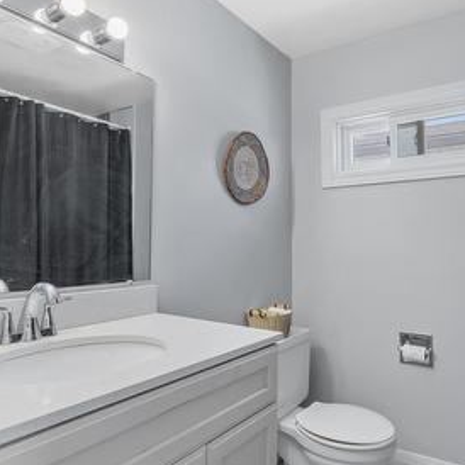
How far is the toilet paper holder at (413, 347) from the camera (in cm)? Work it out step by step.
Opposite edges: (397, 349), (433, 349)
Actual size ≈ 18.3 cm
Apparent size = 433 − 397 = 36 px
Focal length ≈ 380 px
Distance = focal length × actual size ÷ apparent size = 380 × 18.3 ÷ 36 = 193.2 cm
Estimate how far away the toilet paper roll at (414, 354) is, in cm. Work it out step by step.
Opposite edges: (400, 351), (429, 353)
Actual size ≈ 14.9 cm
Apparent size = √((429 − 400)² + (353 − 351)²) = 29 px
Distance = focal length × actual size ÷ apparent size = 380 × 14.9 ÷ 29 = 195.2 cm
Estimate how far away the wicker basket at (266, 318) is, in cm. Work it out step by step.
Opposite edges: (246, 312), (291, 324)
Actual size ≈ 23.7 cm
Apparent size = √((291 − 246)² + (324 − 312)²) = 47 px
Distance = focal length × actual size ÷ apparent size = 380 × 23.7 ÷ 47 = 191.6 cm
